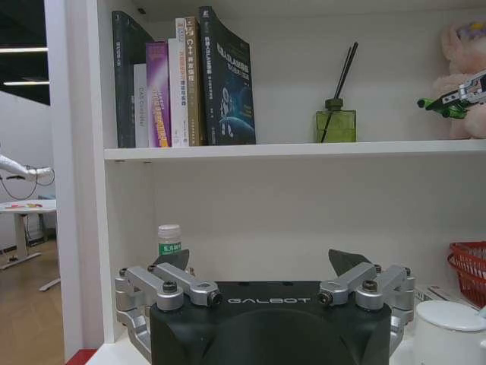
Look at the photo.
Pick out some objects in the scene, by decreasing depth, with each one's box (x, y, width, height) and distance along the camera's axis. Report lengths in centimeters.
green glass diffuser bottle: [316, 98, 40, 45], 67.9 cm
pink plush toy: [433, 22, 53, 117], 62.6 cm
black book: [199, 6, 57, 139], 60.1 cm
white book: [134, 64, 15, 84], 57.0 cm
black book: [112, 11, 41, 137], 56.3 cm
purple book: [146, 41, 26, 106], 55.6 cm
white book: [168, 39, 16, 108], 55.4 cm
white cap bottle: [158, 224, 23, 31], 53.8 cm
brown book: [185, 17, 22, 129], 53.5 cm
white book: [175, 18, 14, 129], 52.1 cm
white mug: [414, 300, 72, 65], 38.6 cm

